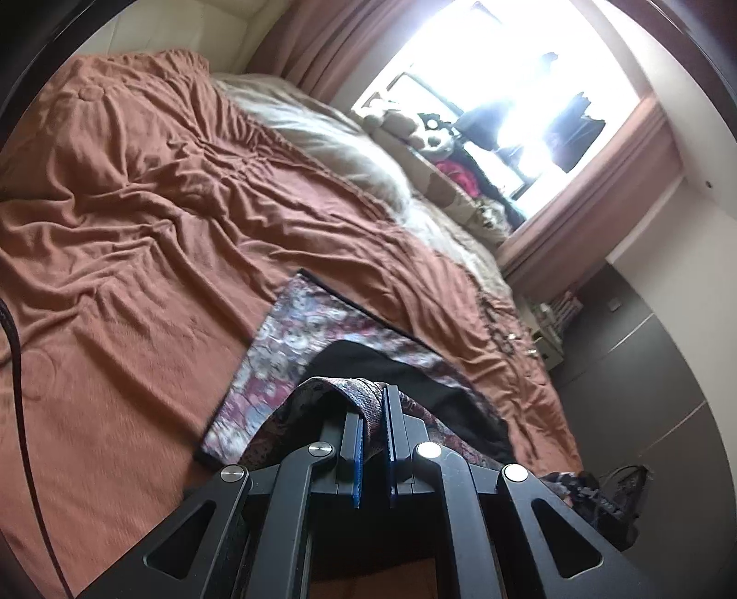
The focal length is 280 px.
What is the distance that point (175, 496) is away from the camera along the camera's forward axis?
154 millimetres

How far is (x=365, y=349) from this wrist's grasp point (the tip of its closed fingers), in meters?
0.289

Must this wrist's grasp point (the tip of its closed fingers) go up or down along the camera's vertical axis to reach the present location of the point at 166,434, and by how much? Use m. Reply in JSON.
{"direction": "down", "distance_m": 0.066}

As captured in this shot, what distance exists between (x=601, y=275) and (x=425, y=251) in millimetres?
1748

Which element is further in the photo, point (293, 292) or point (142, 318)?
point (293, 292)

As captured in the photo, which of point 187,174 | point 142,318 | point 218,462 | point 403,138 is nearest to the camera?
point 218,462

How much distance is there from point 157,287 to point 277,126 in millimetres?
658

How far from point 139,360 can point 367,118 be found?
58.57 inches

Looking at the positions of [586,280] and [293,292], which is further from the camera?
[586,280]

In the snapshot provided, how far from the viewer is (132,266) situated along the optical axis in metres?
0.250

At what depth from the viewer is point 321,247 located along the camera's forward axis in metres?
0.490

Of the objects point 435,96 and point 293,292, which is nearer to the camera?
point 293,292

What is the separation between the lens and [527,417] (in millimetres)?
618

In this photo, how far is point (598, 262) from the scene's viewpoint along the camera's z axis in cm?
157.6

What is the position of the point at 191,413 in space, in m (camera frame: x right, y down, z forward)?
(-0.163, 0.087, 0.210)

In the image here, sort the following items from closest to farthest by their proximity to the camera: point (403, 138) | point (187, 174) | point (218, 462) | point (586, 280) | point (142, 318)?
point (218, 462) < point (142, 318) < point (187, 174) < point (403, 138) < point (586, 280)

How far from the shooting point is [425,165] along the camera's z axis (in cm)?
139.7

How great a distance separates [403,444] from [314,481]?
30mm

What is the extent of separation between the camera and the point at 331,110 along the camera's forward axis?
0.970 m

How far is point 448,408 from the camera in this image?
0.436 meters

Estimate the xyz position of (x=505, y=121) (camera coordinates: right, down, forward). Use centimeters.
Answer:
(94.1, -138.0, 146.9)

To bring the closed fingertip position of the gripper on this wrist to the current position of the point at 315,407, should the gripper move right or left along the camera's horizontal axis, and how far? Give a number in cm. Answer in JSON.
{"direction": "left", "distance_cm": 2.5}

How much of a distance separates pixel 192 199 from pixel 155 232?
102 mm

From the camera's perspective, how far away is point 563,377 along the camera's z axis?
61.97 inches

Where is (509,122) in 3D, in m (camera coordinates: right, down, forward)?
(1.017, -1.435, 1.526)

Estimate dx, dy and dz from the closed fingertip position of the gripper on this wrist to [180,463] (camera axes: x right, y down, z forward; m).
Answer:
(-0.161, 0.088, 0.045)

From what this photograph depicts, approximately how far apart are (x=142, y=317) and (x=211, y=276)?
0.380 feet
